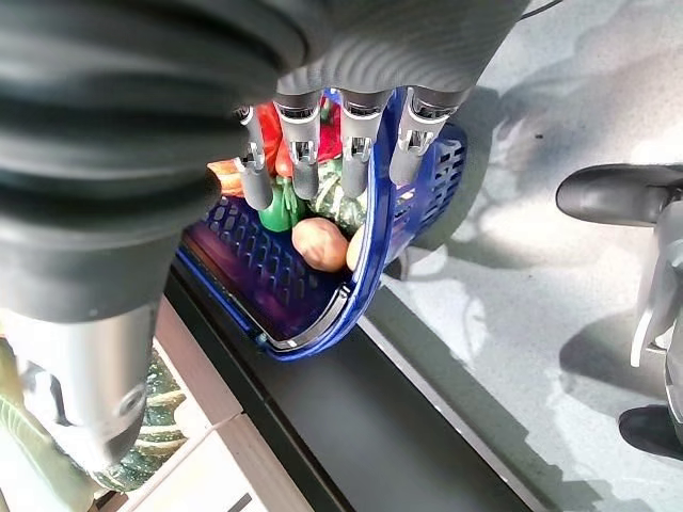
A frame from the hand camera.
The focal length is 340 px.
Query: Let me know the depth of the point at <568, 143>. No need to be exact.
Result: Maybe 50 centimeters.
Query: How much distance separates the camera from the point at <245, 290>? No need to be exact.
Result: 46 centimeters.
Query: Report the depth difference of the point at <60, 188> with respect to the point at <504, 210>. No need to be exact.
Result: My estimate is -52 centimeters.
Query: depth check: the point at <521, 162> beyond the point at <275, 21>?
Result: yep
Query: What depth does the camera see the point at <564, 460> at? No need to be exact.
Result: 64 centimeters from the camera.
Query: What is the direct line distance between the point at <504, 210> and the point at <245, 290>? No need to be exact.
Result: roughly 44 centimeters
